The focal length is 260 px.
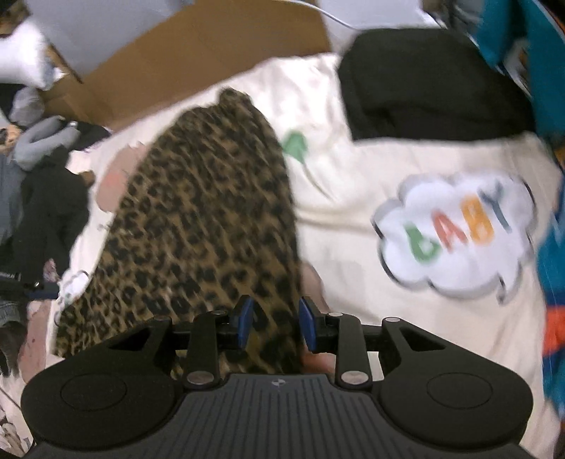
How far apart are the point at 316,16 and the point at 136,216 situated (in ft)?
1.592

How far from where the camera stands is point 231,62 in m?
0.504

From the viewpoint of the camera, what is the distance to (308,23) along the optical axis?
0.381 metres

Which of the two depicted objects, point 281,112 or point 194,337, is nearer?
point 194,337

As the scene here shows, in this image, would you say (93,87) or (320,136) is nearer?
(320,136)

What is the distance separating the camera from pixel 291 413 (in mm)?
47

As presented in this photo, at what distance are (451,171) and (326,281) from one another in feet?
0.586

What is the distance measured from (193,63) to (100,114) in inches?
19.58

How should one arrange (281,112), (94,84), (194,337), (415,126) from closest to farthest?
1. (194,337)
2. (415,126)
3. (281,112)
4. (94,84)

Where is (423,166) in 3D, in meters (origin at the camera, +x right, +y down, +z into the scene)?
(0.153, -0.079, 0.244)

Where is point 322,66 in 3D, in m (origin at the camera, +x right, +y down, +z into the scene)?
(0.075, -0.316, 0.398)

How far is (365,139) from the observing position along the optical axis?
11.25 inches

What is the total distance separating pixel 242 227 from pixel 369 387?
0.232 m

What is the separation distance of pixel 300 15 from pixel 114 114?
0.721 meters

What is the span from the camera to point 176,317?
0.246 metres

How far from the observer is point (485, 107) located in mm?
216

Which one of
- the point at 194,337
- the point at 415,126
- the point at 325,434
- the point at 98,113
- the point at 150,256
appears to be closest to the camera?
the point at 325,434

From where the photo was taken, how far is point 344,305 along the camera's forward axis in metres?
0.211

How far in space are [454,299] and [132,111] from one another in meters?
0.955

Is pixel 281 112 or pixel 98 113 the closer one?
pixel 281 112

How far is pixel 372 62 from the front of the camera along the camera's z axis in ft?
0.987

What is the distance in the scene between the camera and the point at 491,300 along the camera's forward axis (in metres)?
0.166

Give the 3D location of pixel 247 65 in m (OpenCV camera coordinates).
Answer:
(-0.079, -0.403, 0.504)
